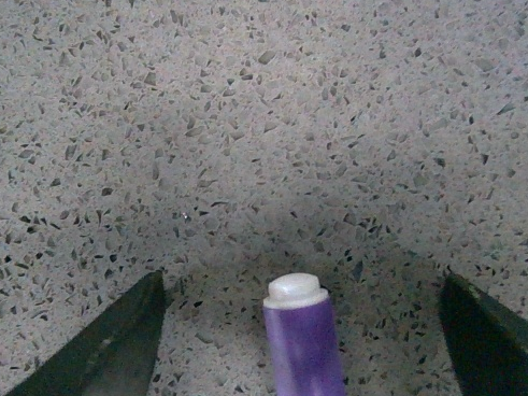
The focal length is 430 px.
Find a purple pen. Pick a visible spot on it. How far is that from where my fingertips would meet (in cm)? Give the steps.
Where the fingertips would meet: pixel (295, 290), depth ~ 10.2 cm
Purple pen: pixel (297, 307), depth ~ 9.2 cm
Forward = object depth - fingertip depth = 9.2 - 10.2 = -1.0 cm
Right of the fingertips ~ -0.1 cm
Down from the fingertips ~ 0.1 cm
Straight-line distance = sqrt(forward**2 + right**2 + down**2) = sqrt((-1.0)**2 + (-0.1)**2 + 0.1**2) = 1.0 cm
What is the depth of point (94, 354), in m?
0.07
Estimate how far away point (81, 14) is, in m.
0.11
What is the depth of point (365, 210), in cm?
10.5
